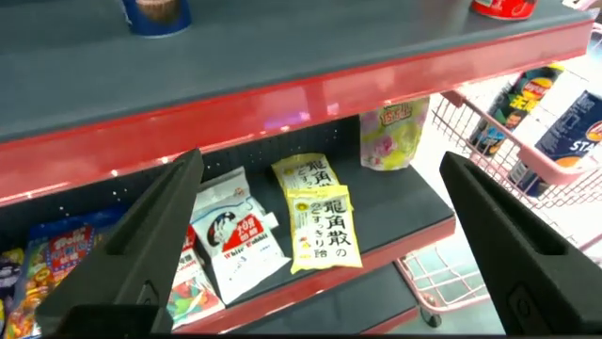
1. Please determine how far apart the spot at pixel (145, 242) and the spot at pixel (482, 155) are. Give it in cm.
Around 70.0cm.
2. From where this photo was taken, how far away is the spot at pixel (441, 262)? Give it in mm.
Around 1115mm.
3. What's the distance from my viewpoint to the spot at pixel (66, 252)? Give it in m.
Around 0.554m.
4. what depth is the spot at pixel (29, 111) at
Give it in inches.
Around 8.8in.
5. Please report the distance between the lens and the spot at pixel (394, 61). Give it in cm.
Around 28.2cm.
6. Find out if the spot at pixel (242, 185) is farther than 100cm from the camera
Nope.
